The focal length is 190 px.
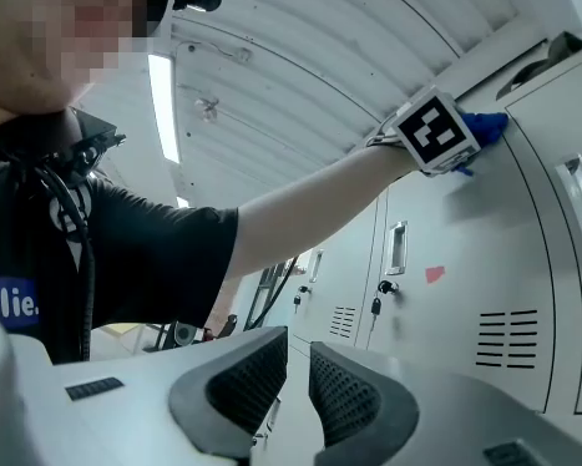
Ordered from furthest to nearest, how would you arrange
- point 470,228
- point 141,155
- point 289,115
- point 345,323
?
point 141,155 > point 289,115 > point 345,323 > point 470,228

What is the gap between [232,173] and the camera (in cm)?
242.3

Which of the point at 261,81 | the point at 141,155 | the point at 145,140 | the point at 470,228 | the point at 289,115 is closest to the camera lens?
the point at 470,228

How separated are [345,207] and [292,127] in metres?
1.630

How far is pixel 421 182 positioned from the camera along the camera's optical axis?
1.048ft

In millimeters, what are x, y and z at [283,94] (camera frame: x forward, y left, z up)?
(1309, 69, 1096)

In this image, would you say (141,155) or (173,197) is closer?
(141,155)

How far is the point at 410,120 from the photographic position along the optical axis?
0.516 feet

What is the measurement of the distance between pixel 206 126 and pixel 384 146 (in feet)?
6.986

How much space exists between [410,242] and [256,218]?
0.864ft

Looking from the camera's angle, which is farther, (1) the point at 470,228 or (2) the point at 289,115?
(2) the point at 289,115

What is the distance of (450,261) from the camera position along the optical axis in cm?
21.2

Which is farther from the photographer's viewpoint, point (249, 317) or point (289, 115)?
point (249, 317)

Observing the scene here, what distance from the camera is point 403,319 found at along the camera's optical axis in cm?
24.2

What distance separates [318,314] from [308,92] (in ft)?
4.935

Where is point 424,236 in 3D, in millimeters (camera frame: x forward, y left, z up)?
(271, -221, -3)

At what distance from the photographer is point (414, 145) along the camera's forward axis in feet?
0.549

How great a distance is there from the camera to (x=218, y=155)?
214.6 cm

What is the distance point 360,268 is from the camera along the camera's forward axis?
1.265ft

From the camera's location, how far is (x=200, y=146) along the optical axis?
6.826 ft

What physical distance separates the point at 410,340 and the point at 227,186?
286.4 centimetres

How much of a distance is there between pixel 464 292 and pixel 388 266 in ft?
0.483

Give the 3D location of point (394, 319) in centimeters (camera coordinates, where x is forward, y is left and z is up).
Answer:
(25.7, -16.4, -13.7)
